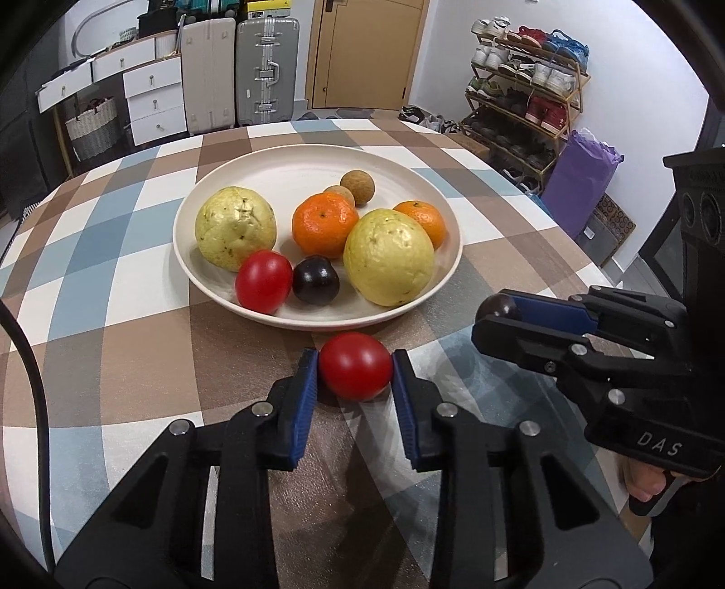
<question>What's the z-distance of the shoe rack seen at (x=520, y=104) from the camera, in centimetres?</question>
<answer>~107.0 centimetres</answer>
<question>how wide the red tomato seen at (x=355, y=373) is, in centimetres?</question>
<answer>~3.0 centimetres</answer>
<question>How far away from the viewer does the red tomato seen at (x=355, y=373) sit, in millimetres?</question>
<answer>~104 millimetres</answer>
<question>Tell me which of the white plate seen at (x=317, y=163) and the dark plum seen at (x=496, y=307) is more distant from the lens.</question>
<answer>The white plate</answer>
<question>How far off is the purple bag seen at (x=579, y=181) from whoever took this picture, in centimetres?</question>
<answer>~90.4 centimetres</answer>
